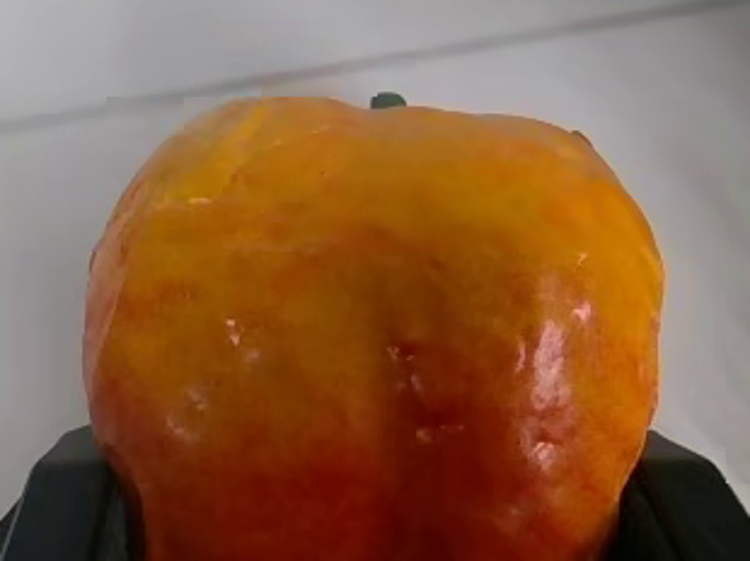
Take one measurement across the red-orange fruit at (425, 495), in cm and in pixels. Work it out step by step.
Actual size ≈ 3.8 cm
Edge pixels: (125, 480), (618, 505)
Apparent size = √((618 - 125)² + (505 - 480)²) = 494 px
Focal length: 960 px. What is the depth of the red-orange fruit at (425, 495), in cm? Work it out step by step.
Distance = focal length · actual size / apparent size = 960 · 3.8 / 494 = 7.4 cm
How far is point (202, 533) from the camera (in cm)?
7.2
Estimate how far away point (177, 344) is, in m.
0.072
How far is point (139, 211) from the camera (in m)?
0.081
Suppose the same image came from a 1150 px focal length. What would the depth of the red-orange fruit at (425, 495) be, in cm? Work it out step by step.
Distance = focal length · actual size / apparent size = 1150 · 3.8 / 494 = 8.8 cm
